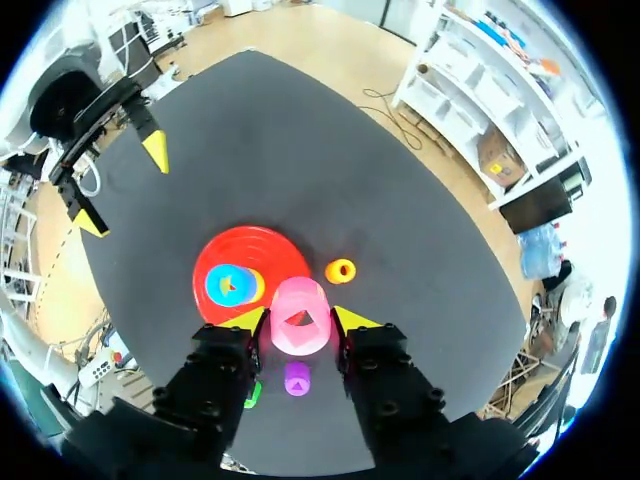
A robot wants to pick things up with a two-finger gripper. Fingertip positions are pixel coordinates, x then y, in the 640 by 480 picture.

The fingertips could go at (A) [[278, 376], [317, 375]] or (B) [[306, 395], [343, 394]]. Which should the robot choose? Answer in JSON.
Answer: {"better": "A", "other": "misses"}

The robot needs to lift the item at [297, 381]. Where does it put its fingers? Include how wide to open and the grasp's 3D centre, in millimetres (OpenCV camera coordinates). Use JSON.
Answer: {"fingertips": [[277, 376], [317, 377]], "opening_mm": 54, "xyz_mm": [-14, 197, 242]}

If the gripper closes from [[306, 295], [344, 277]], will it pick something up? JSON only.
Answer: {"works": false, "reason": "finger_hits_object"}

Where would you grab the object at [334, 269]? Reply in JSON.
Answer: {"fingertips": [[334, 254], [341, 289]]}

